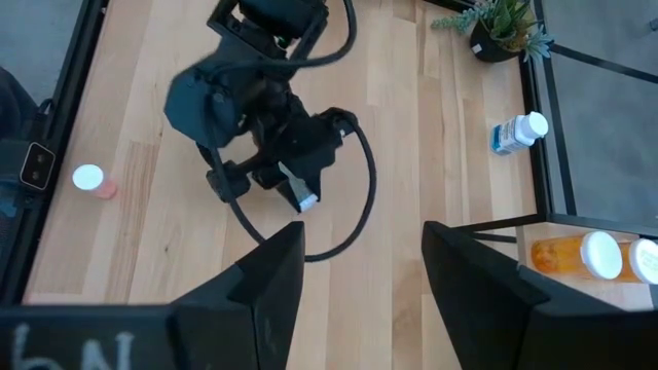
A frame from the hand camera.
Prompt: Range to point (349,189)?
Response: It's about 48.8 centimeters away.

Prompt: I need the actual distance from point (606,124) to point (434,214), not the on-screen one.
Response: 231.4 centimeters

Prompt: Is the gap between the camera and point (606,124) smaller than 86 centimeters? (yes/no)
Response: No.

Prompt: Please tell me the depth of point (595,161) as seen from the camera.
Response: It's roughly 199.9 centimeters from the lens.

